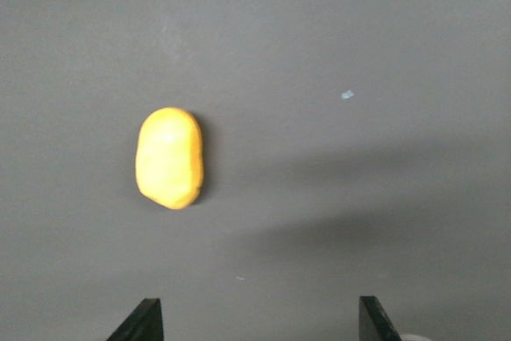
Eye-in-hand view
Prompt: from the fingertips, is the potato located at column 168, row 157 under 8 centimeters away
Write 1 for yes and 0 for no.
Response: 0

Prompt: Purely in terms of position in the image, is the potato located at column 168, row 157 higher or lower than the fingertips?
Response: higher

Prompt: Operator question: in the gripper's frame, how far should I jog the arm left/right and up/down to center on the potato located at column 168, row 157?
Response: 9.3 centimeters left, 8.0 centimeters up

